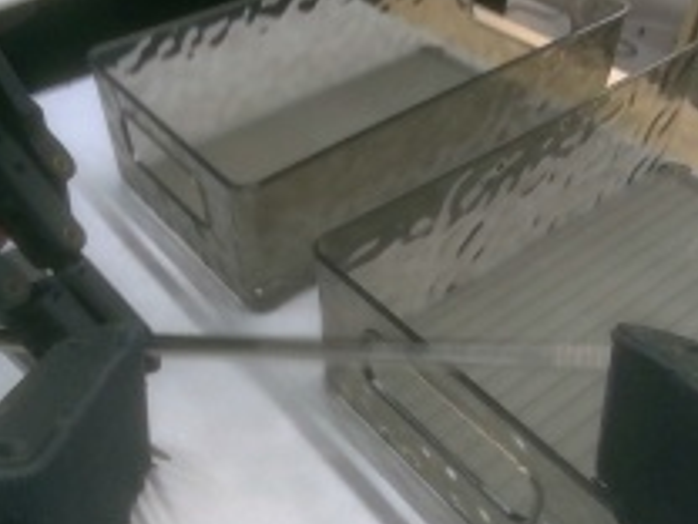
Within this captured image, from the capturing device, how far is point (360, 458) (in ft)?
0.949

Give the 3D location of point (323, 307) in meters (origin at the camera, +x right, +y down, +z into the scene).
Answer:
(-0.010, 0.018, 0.285)

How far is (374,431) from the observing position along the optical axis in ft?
0.980

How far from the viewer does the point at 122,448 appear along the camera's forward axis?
8.6cm

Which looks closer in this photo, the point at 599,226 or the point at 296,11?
the point at 599,226

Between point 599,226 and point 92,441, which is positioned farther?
point 599,226

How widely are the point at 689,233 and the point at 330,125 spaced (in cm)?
21.7

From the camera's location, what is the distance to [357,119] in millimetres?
474

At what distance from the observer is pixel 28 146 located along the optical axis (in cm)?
20.7

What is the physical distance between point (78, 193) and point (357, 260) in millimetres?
209

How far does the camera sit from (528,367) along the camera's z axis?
32.1 cm

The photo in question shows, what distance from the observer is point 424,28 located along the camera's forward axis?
0.542 meters

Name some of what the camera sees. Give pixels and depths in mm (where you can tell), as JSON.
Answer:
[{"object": "bins", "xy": [672, 253], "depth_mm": 377}, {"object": "metal rod", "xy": [354, 347]}]

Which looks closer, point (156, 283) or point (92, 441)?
point (92, 441)

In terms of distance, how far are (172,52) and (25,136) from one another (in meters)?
0.222

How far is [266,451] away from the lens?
0.958 ft

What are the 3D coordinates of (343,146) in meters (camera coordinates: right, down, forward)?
(-0.003, -0.050, 0.321)

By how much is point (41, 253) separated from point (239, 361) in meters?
0.133
